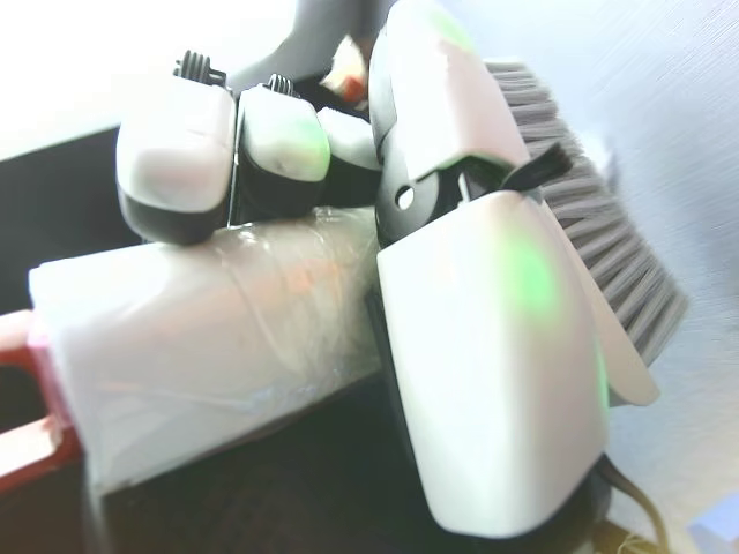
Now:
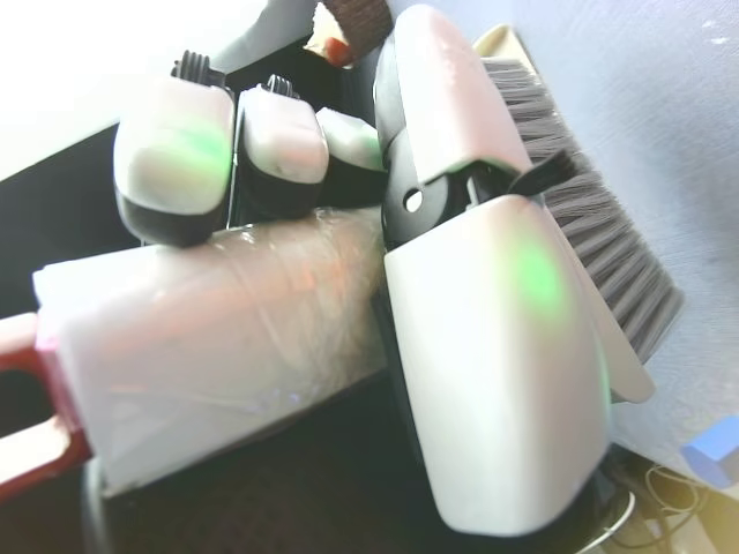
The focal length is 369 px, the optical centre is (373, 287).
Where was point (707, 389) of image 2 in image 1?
[717, 462]
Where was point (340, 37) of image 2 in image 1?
[357, 76]
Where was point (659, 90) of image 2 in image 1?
[688, 151]
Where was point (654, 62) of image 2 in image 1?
[684, 124]
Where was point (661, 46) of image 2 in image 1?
[693, 109]
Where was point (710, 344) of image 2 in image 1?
[724, 413]
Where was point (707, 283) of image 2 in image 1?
[725, 348]
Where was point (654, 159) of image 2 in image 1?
[676, 219]
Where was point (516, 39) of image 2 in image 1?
hidden
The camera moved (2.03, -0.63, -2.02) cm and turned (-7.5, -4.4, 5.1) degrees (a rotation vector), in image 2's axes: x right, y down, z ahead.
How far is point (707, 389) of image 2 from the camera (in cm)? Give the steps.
Match in image 1: (717, 462)
Lens distortion: too large to triangulate
Depth ~ 23.6 cm
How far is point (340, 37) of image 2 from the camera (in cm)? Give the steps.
Match in image 1: (357, 76)
Lens distortion: too large to triangulate
Depth ~ 32.7 cm
